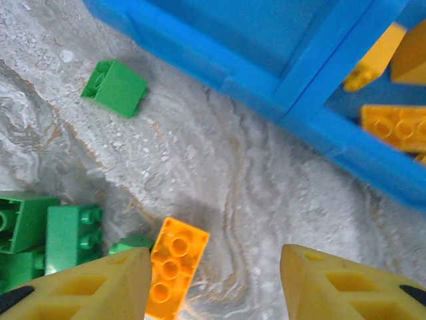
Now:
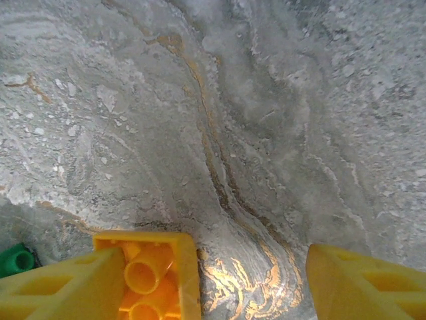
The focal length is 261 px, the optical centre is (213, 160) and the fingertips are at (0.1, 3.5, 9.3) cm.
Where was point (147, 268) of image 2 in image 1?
[183, 243]
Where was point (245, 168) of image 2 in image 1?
[241, 216]
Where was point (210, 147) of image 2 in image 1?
[229, 198]
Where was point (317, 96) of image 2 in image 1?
[286, 197]
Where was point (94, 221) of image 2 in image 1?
[149, 210]
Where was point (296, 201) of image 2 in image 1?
[258, 242]
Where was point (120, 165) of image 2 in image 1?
[180, 187]
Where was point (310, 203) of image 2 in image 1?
[264, 246]
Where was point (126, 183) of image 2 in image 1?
[178, 197]
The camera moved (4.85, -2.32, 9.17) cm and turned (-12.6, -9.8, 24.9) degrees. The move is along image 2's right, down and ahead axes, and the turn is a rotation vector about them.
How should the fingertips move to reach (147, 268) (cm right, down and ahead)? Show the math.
Same point in image 1: (183, 243)
Lens distortion: small
Corrected for the turn = (183, 243) rotated by (12.6, 9.8, -24.9) degrees = (251, 180)
Shift in x = 251 - 147 = 104 px
Pixels from centre = 251 - 213 = 38 px
Depth = (focal length * move right - pixels from centre * move ahead) / shift = (261 * 4.85 - 38 * 9.17) / 104 = (1265.85 - 348.46) / 104 = 917.39 / 104 = 8.8 cm
Right of the camera = (x - centre x) * depth / focal length = (147 - 213) * 8.8 / 261 = -2.2 cm
Down from the camera = (y - centre y) * depth / focal length = (268 - 160) * 8.8 / 261 = 3.6 cm
Offset = (right, down, depth) - fingertips = (-2.2, 3.6, 8.8) - (0.1, 3.5, 9.3) = (-2.3, 0.1, -0.5) cm
Between the fingers? maybe
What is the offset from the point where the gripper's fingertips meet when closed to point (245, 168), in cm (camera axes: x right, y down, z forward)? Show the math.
Same point in image 1: (241, 216)
Lens distortion: small
Corrected for the turn = (241, 216) rotated by (12.6, 9.8, -24.9) degrees = (295, 133)
Shift in x = 295 - 245 = 50 px
Pixels from centre = 295 - 213 = 82 px
Depth = (focal length * move right - pixels from centre * move ahead) / shift = (261 * 4.85 - 82 * 9.17) / 50 = (1265.85 - 751.94) / 50 = 513.91 / 50 = 10.3 cm
Right of the camera = (x - centre x) * depth / focal length = (245 - 213) * 10.3 / 261 = 1.3 cm
Down from the camera = (y - centre y) * depth / focal length = (168 - 160) * 10.3 / 261 = 0.3 cm
Offset = (right, down, depth) - fingertips = (1.3, 0.3, 10.3) - (0.1, 3.5, 9.3) = (1.2, -3.2, 1.0) cm
Between the fingers? no
